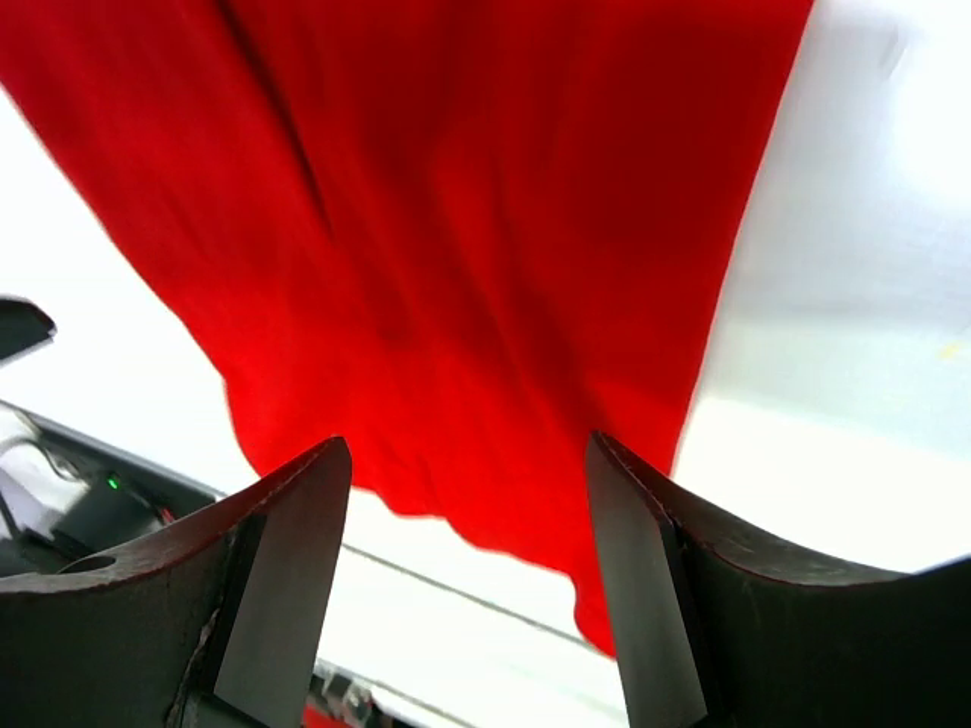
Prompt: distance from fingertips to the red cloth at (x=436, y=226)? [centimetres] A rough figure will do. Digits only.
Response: 7

